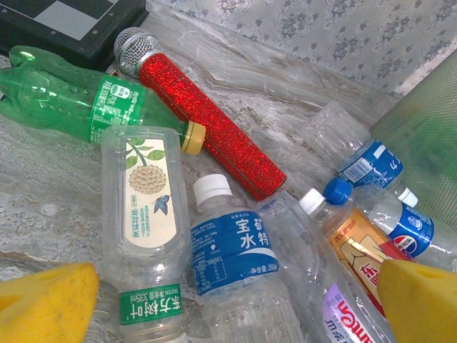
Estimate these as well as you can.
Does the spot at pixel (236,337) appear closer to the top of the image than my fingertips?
nope
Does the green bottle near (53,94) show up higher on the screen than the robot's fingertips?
yep
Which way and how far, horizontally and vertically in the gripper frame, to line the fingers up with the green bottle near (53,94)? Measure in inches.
left: 5.3; up: 1.4
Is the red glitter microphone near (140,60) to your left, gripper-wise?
yep
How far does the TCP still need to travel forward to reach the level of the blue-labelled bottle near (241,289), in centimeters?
6.3
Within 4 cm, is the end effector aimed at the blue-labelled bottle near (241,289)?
nope
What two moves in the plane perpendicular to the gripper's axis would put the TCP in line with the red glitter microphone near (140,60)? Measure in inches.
left: 3.8; up: 2.0
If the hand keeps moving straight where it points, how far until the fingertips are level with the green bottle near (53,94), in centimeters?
13.8
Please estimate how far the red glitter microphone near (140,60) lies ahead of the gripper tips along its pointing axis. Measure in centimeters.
23.2
